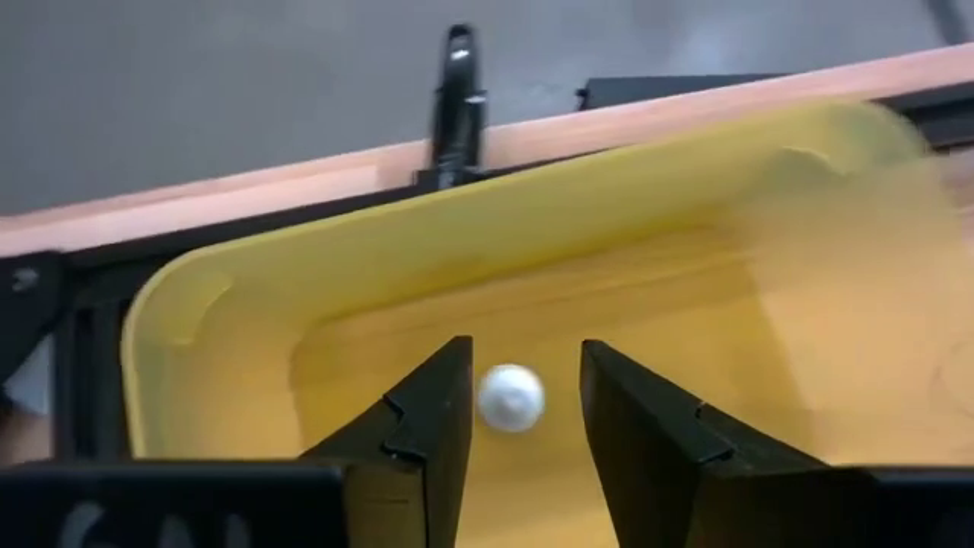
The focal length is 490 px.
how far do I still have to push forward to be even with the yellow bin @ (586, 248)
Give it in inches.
The yellow bin: 2.9 inches.
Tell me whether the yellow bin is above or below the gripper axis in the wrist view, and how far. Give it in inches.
The yellow bin is 0.2 inches up.
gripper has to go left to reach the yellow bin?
no
